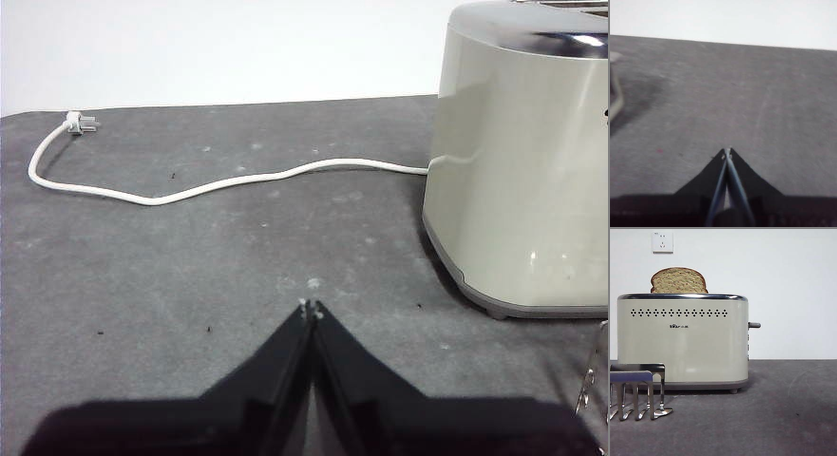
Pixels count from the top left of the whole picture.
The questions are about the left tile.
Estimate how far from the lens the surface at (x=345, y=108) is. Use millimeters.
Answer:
Approximately 704 millimeters
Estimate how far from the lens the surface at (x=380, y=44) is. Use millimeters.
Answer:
Approximately 714 millimeters
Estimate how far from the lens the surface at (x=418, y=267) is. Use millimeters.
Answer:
Approximately 343 millimeters
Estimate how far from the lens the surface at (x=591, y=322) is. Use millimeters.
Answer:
Approximately 288 millimeters
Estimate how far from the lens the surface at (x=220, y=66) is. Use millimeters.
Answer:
Approximately 702 millimeters
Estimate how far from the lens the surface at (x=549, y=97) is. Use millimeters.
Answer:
Approximately 210 millimeters
